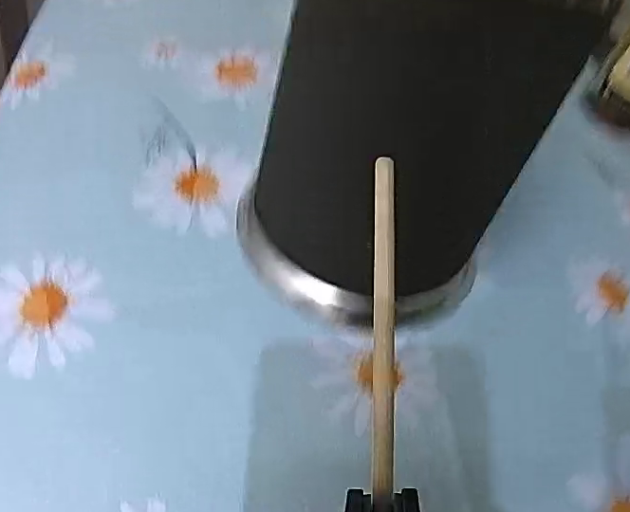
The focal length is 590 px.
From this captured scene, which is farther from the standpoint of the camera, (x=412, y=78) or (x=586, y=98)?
(x=586, y=98)

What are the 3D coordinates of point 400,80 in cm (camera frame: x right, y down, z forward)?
(2.4, -5.3, 16.9)

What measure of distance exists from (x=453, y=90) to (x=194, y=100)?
208 millimetres

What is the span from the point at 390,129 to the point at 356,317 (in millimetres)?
97

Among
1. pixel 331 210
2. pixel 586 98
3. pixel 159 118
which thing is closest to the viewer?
pixel 331 210

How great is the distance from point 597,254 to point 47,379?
0.298 m

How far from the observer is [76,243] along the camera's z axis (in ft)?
0.849

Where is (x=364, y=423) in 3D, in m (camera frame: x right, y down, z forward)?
(0.020, 0.067, 0.227)

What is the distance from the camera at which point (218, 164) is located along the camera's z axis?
12.04 inches

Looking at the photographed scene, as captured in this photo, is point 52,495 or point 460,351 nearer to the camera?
point 52,495

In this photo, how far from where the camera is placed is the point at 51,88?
1.079 feet

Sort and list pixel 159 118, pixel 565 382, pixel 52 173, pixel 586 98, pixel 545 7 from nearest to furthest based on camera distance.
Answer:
pixel 545 7, pixel 565 382, pixel 52 173, pixel 159 118, pixel 586 98

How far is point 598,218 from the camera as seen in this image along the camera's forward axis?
342 millimetres

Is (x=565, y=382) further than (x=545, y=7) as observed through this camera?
Yes

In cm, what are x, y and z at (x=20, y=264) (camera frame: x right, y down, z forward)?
(-13.6, -0.1, 24.6)

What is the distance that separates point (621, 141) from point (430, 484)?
332 millimetres

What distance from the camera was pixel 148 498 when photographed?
0.193m

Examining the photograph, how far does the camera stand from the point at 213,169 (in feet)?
0.995

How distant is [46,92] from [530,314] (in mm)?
308

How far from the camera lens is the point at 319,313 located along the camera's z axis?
0.828 ft

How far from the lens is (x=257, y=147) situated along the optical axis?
12.58 inches

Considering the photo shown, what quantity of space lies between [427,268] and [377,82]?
0.312 ft

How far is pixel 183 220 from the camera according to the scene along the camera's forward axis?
0.912 feet
